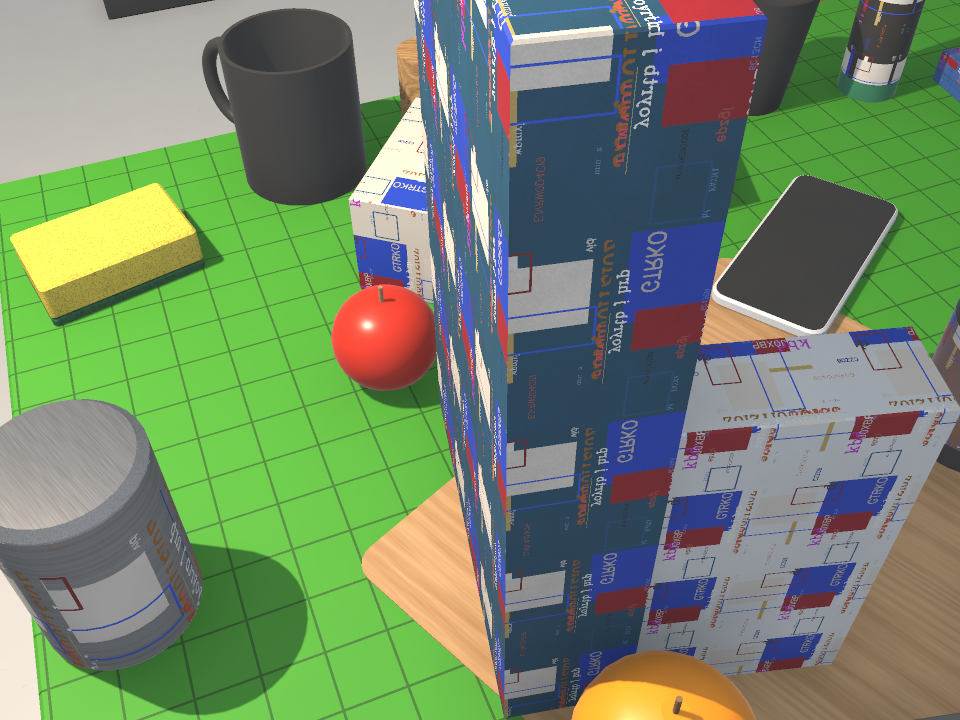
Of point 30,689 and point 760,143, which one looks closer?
point 760,143

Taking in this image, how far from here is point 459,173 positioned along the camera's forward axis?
12.62 inches

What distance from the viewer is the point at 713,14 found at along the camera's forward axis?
0.210 metres

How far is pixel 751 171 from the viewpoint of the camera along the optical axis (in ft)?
2.344

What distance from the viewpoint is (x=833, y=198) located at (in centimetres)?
67.6

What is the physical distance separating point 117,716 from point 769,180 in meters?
0.537

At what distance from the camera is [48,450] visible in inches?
15.83

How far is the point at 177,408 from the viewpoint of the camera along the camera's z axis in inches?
22.20

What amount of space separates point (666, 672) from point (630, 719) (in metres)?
0.024

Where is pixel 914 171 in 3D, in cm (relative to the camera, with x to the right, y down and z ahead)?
(31.2, -13.6, 71.2)

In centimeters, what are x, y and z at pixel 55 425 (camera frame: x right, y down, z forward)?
(-17.6, 2.7, 41.1)

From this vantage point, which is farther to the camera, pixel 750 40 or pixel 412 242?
pixel 412 242

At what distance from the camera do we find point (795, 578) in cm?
39.0

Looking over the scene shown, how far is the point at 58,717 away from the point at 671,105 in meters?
0.382

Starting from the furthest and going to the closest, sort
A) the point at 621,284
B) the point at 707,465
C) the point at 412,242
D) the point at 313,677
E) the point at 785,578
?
the point at 412,242 → the point at 313,677 → the point at 785,578 → the point at 707,465 → the point at 621,284

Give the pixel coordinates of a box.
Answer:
[573, 296]

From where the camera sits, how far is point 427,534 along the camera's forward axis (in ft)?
1.645

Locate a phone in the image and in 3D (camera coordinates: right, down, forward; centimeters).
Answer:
(805,256), at (20.9, -6.6, 63.5)

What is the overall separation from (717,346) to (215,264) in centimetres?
40.5
